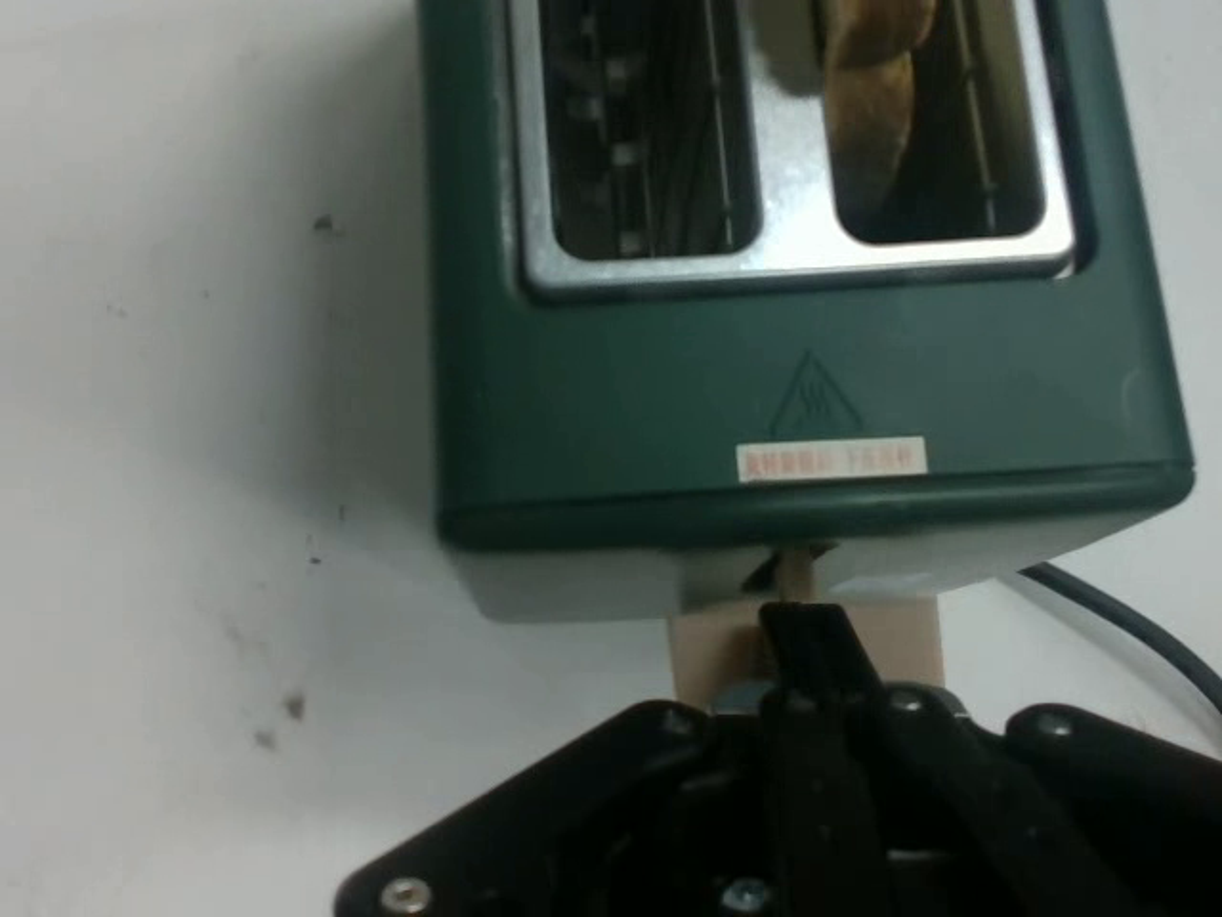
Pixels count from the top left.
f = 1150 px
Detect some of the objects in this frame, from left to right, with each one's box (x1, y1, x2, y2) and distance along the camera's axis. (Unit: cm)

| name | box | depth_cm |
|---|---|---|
| green toaster | [420, 0, 1193, 594] | 19.5 |
| toasted bread slice | [825, 53, 915, 227] | 21.1 |

